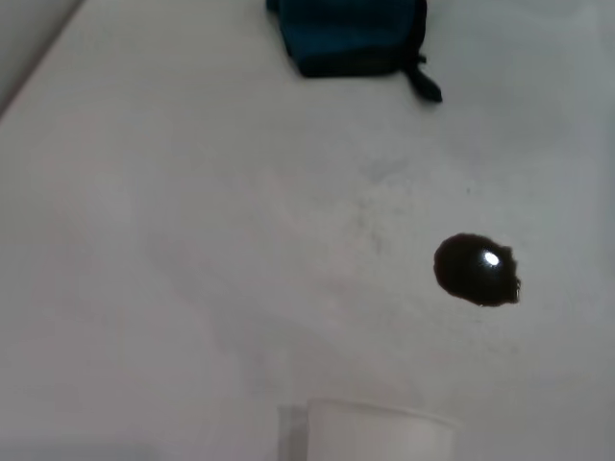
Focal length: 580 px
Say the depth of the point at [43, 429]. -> ~31.9 cm
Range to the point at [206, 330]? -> ~34.1 cm
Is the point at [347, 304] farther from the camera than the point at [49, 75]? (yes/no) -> No
